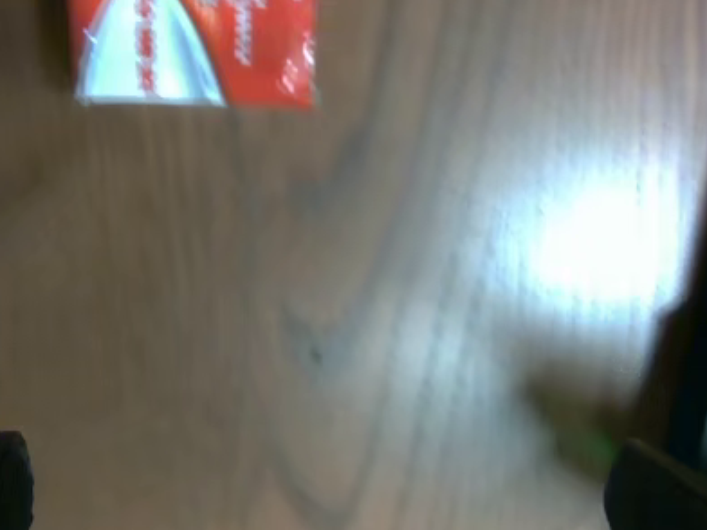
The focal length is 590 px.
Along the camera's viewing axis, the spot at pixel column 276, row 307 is 27 centimetres out.
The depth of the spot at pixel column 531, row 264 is 28 centimetres.
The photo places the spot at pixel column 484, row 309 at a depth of 28 centimetres.
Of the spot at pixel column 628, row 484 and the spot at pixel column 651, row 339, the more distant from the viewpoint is the spot at pixel column 651, row 339.
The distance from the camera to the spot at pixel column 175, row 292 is 26 centimetres.
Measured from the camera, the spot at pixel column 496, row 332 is 29 centimetres away.
